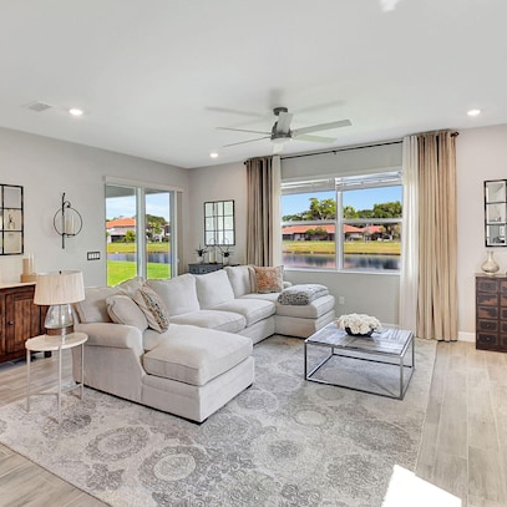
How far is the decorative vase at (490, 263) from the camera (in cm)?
475.0
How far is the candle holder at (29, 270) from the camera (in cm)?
456.2
